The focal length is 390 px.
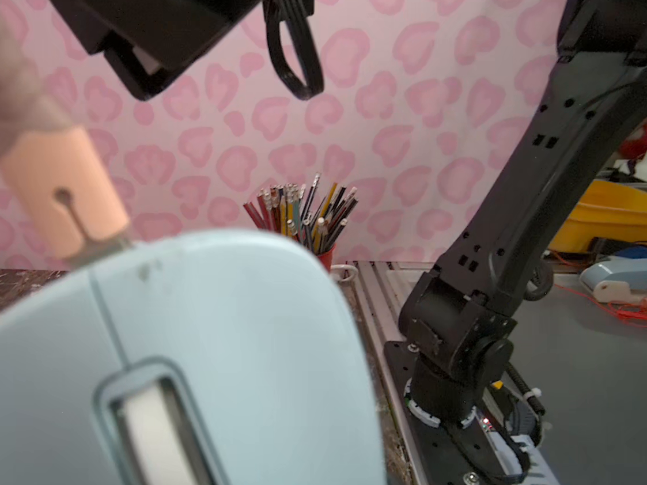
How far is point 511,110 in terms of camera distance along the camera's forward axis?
661mm

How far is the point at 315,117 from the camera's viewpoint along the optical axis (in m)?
0.64

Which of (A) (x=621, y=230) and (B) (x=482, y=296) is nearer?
(B) (x=482, y=296)

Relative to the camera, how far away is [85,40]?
4.46 inches

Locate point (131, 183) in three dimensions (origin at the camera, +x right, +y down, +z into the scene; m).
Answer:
(-0.338, -0.098, 0.634)

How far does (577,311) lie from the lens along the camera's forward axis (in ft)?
2.17

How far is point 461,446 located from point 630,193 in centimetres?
62.3

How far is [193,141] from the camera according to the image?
2.043 ft

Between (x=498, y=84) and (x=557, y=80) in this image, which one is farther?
(x=498, y=84)

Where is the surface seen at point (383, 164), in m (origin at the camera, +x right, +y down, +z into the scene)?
(0.089, -0.117, 0.677)

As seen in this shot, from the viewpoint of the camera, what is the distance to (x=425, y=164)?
0.68 metres

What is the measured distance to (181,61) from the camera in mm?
101

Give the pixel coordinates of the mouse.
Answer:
(169, 408)

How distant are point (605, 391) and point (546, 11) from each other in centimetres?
46.0

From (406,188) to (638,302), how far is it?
0.36 m

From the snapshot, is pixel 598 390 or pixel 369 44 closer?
pixel 598 390

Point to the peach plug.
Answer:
[68,191]

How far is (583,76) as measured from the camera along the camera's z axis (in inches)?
12.82

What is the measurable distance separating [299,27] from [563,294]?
2.240 feet
